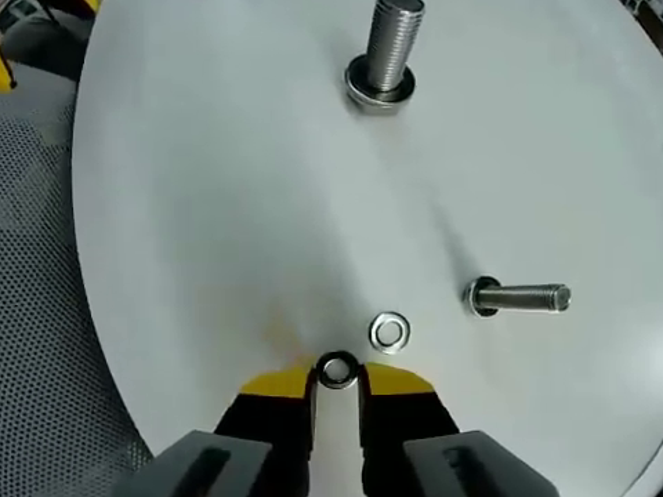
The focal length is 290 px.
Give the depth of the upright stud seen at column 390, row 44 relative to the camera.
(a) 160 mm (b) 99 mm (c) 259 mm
b
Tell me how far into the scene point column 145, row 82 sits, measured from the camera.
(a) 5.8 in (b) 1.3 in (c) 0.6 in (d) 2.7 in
a
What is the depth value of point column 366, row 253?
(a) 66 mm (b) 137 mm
b
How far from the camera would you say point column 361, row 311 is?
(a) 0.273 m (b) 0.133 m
b
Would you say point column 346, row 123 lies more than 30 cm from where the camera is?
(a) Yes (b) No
b
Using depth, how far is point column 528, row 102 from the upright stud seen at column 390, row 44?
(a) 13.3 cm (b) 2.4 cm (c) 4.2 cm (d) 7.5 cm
a
